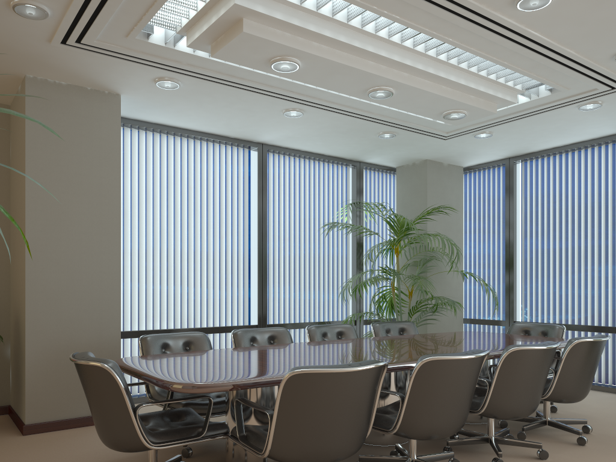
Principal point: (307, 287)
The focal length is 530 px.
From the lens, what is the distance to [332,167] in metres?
7.46

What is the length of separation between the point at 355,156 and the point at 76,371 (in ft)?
14.8

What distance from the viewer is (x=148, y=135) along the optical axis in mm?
5861

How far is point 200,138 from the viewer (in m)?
6.18

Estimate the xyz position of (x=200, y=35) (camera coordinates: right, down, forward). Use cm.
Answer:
(-73, -169, 357)

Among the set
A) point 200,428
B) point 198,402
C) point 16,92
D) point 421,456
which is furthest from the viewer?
point 16,92

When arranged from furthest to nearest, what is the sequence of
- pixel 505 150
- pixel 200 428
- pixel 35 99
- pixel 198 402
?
pixel 505 150
pixel 35 99
pixel 198 402
pixel 200 428

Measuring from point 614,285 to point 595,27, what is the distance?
364cm

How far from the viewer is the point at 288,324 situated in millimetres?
6862

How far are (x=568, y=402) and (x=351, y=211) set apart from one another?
4.19m

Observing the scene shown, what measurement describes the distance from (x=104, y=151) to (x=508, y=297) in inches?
214

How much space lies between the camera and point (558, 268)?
6.87m

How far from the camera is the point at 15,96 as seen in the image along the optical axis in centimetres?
492

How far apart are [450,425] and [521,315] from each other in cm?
466

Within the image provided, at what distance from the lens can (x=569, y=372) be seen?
4.13m

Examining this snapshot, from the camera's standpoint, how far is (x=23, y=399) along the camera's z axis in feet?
14.9

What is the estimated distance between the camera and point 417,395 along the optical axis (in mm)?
3100

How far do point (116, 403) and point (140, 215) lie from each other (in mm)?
3374

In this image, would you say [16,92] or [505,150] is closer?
[16,92]

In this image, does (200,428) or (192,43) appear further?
(192,43)

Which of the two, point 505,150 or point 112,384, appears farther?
point 505,150

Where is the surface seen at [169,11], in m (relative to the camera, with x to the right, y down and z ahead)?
(-0.91, -1.81, 3.48)

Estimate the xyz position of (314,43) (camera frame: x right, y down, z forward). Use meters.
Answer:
(0.05, -1.69, 3.67)
